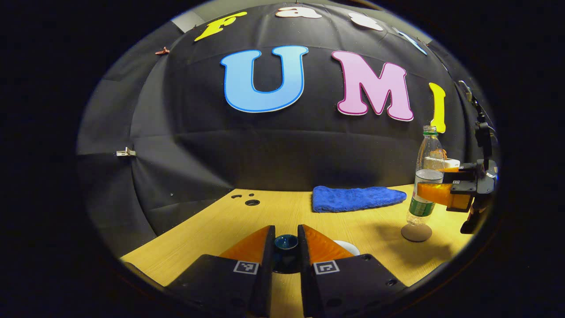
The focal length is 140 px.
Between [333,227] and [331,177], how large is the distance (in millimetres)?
250

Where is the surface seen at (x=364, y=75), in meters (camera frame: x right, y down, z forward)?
(0.299, -0.353, 0.352)

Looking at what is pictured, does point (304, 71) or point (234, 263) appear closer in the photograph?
point (234, 263)

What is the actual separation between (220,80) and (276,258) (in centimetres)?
58.6

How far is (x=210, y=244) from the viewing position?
219mm

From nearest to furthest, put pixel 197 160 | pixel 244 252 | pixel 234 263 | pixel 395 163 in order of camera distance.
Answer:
1. pixel 234 263
2. pixel 244 252
3. pixel 395 163
4. pixel 197 160

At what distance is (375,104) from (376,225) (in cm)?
44.5

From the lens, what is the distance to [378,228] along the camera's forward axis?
247 mm

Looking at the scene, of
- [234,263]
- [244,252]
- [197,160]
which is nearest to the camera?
[234,263]

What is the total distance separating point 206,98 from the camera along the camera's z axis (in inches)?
17.07

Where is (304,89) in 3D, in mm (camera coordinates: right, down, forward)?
(73, -267, 408)

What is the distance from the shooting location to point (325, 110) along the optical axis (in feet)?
1.385

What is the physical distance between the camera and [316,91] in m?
0.406

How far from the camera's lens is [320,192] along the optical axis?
0.483 metres

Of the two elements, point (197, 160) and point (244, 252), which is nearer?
point (244, 252)

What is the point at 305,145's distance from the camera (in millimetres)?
473

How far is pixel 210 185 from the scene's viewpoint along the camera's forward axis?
59.0 centimetres

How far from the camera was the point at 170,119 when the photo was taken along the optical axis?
0.458m

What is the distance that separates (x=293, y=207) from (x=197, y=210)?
0.472m

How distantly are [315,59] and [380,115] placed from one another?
0.330m

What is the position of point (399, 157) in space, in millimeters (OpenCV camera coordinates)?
(482, -13, 429)

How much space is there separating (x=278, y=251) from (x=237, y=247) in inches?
1.50

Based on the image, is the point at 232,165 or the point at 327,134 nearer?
the point at 327,134
